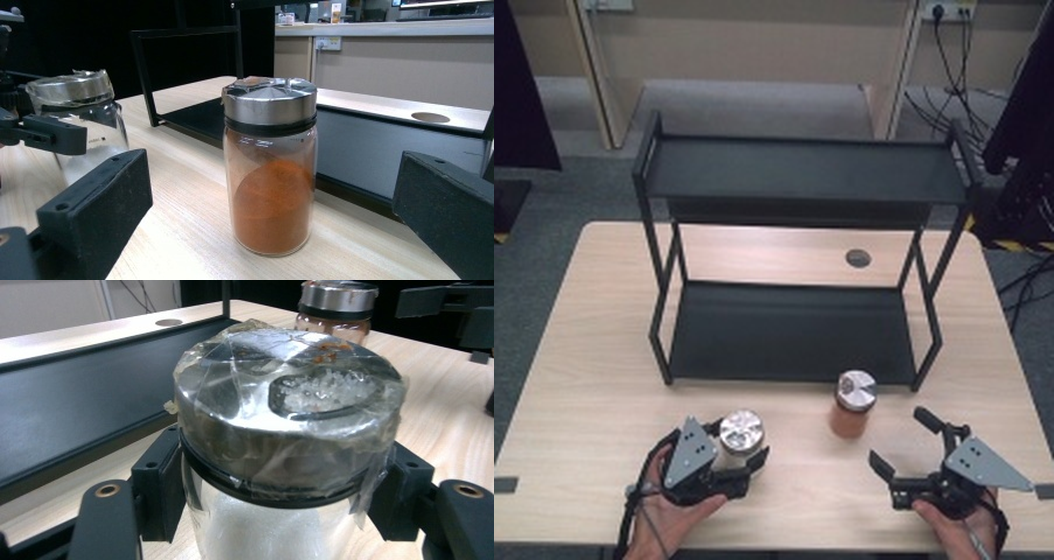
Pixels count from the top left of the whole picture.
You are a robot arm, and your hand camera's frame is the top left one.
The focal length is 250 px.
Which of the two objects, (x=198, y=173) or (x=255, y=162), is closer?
(x=255, y=162)

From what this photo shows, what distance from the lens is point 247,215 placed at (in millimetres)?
184

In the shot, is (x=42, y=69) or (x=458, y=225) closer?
(x=458, y=225)

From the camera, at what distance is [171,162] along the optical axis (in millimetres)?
334

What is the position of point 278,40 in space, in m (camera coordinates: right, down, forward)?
(0.238, -0.758, 1.927)

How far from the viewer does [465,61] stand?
1.27 m

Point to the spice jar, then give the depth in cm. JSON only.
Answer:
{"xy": [269, 167], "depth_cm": 16.6}

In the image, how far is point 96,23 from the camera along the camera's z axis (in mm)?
1241

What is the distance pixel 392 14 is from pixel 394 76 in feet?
10.51

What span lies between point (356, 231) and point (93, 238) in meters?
0.21

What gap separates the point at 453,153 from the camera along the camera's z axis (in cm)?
30.9

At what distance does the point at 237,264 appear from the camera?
0.621 ft

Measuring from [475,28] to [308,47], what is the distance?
0.89 m

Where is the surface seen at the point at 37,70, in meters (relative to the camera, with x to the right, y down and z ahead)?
(-0.935, -0.310, 1.126)

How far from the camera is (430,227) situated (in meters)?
0.08

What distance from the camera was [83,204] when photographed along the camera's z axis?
6.1 cm

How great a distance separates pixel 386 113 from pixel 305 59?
1466mm
